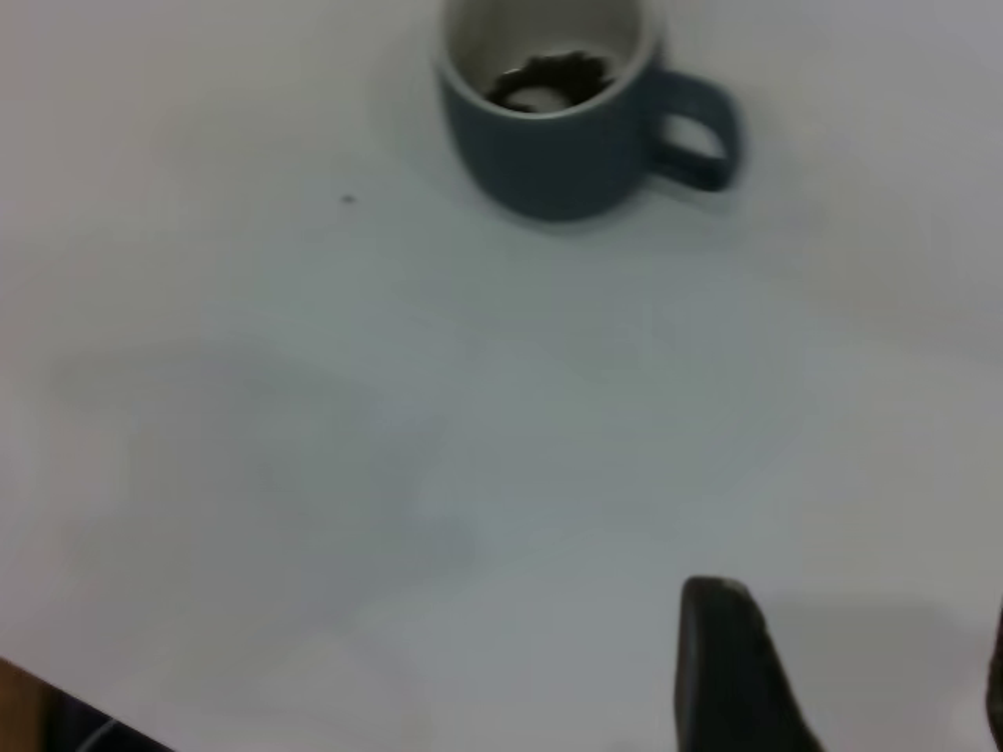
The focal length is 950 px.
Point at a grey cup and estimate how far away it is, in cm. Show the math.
Position in the image: (549, 149)
Opposite edges: (444, 111), (735, 111)
Apparent span = 735 - 444 = 291 px
True span ~ 11.1 cm
Depth = focal length * true span / apparent span = 950 * 11.1 / 291 = 36.2 cm
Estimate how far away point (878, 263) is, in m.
0.391
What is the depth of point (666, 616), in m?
0.370
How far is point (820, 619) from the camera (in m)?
0.361
